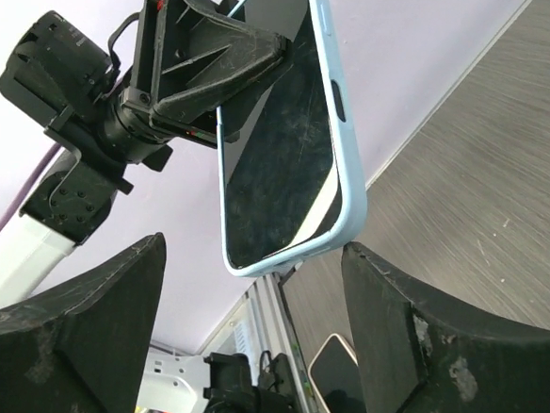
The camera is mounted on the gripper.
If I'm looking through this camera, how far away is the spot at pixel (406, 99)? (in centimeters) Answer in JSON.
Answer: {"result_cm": 71.9}
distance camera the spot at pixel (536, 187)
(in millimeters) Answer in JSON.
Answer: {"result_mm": 447}
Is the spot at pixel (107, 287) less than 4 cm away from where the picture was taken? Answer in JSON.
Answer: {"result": false}
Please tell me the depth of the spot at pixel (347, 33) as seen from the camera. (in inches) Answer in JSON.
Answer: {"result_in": 25.4}
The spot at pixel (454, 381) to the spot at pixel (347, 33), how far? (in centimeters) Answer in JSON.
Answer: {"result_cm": 66.0}
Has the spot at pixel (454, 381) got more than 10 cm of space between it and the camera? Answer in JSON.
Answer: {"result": false}
